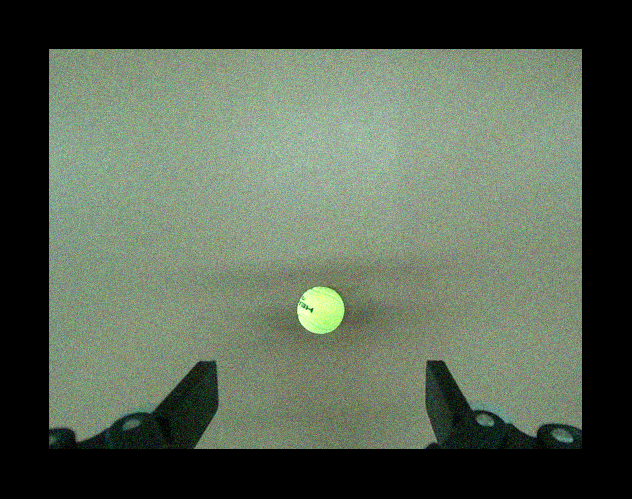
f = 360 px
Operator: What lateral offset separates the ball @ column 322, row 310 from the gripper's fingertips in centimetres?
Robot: It's 2.0 centimeters to the left.
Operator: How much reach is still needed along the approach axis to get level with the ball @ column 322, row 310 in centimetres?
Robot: Still 30.4 centimeters.
